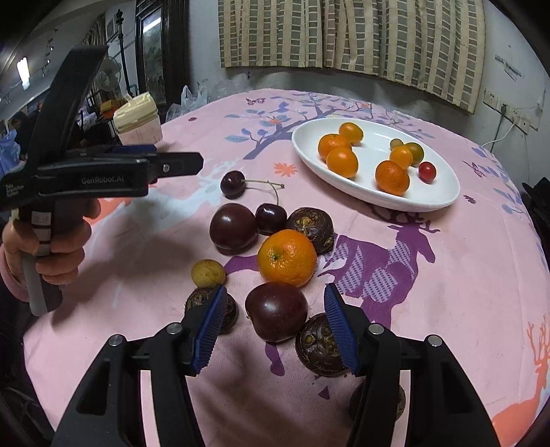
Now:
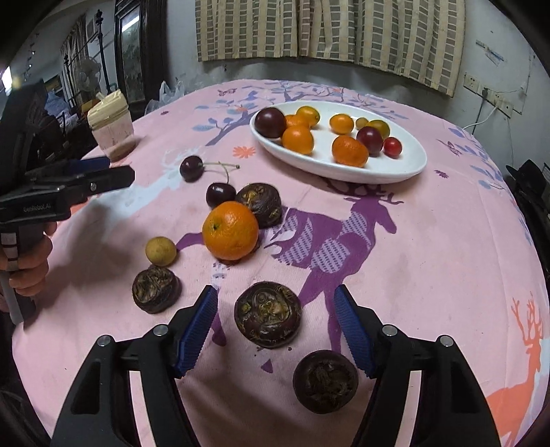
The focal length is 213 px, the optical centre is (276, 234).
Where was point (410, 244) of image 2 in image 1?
[447, 273]
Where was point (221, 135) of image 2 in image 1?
[259, 149]
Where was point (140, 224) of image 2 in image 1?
[178, 240]
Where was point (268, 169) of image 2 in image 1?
[312, 190]
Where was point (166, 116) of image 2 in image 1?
[195, 123]
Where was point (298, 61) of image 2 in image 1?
[322, 71]
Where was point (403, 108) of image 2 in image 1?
[429, 126]
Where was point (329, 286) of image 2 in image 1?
[379, 315]
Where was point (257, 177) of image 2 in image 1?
[303, 198]
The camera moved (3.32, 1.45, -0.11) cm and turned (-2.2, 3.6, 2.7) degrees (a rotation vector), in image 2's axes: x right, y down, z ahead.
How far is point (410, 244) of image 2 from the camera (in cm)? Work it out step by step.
Match in image 1: (447, 273)
Lens distortion: too large to triangulate
Estimated depth ≈ 16.1 cm
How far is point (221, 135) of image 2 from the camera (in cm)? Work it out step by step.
Match in image 1: (259, 149)
Lens distortion: too large to triangulate
Estimated depth ≈ 29.6 cm
